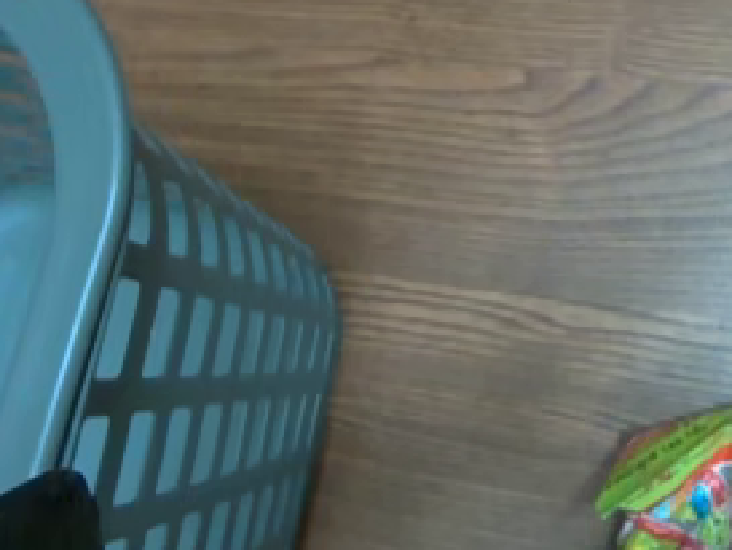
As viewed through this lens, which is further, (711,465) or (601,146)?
(601,146)

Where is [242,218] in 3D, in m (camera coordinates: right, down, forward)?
(-0.043, -0.021, 0.336)

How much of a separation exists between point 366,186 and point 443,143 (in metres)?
0.049

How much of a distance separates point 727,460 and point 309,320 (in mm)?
198

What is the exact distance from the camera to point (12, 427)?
0.698 ft

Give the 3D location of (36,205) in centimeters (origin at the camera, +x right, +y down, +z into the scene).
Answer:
(-18.1, -4.1, 53.5)

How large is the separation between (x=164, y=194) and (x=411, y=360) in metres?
0.226

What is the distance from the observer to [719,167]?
1.393 feet

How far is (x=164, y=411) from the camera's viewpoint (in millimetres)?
285

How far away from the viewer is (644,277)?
0.433m

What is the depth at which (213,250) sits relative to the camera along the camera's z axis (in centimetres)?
29.9

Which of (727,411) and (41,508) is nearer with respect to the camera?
(41,508)

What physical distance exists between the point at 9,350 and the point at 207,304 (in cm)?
27.5

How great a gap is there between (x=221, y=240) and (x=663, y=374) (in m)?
0.237

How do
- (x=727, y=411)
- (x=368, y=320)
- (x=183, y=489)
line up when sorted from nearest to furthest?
(x=183, y=489)
(x=727, y=411)
(x=368, y=320)

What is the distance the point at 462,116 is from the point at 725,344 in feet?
0.612

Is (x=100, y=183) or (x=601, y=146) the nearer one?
(x=100, y=183)

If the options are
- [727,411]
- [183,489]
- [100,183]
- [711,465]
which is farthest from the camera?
[727,411]

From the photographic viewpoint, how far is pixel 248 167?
1.701ft

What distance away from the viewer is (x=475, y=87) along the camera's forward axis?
1.562ft

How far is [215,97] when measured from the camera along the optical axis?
531mm

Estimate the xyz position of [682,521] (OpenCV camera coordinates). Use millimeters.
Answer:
(140, 111, 376)

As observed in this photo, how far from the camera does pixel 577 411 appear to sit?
17.24 inches
